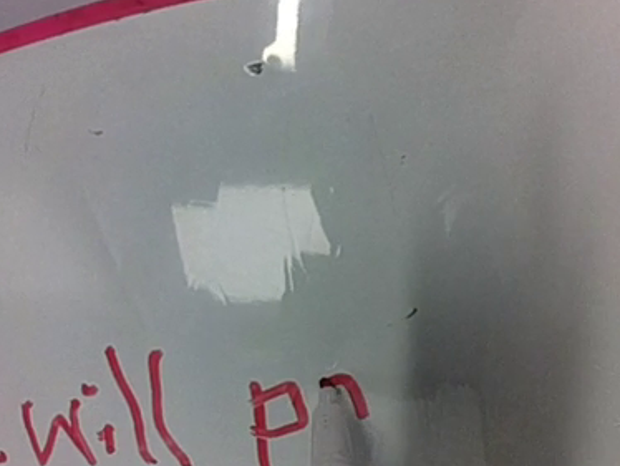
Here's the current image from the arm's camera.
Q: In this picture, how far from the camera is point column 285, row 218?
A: Its depth is about 135 millimeters.
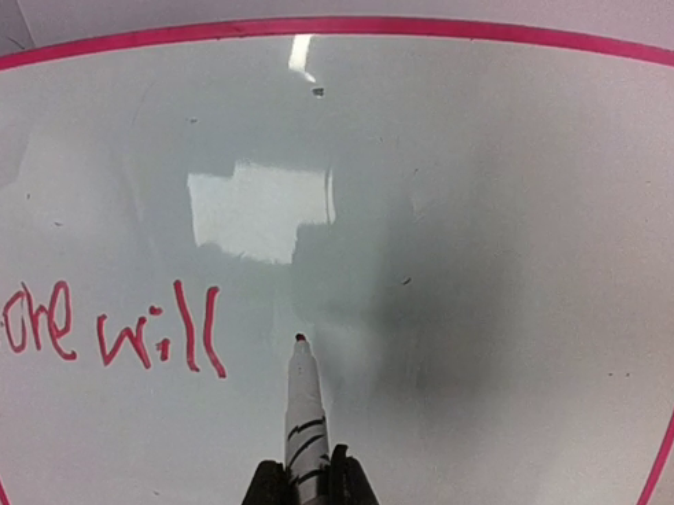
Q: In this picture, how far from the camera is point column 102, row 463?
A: Its depth is about 188 millimeters.
